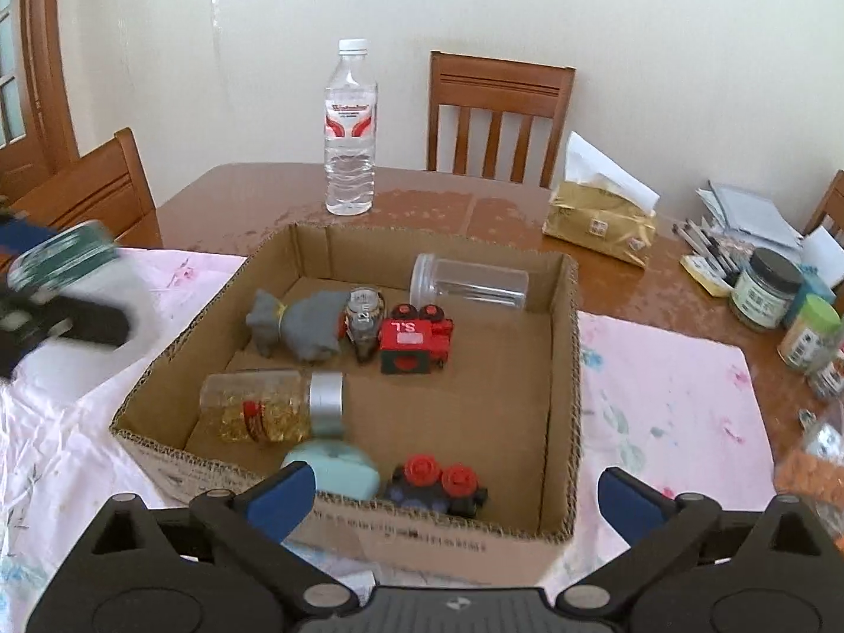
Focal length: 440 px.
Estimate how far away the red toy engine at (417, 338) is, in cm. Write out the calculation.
Real size ≈ 5.0 cm
Edges: (379, 338), (450, 338)
Apparent size = 450 − 379 = 71 px
Distance = focal length × real size ÷ apparent size = 440 × 5.0 ÷ 71 = 31.0 cm
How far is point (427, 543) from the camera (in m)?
0.187
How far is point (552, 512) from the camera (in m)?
0.210
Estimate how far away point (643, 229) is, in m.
0.446
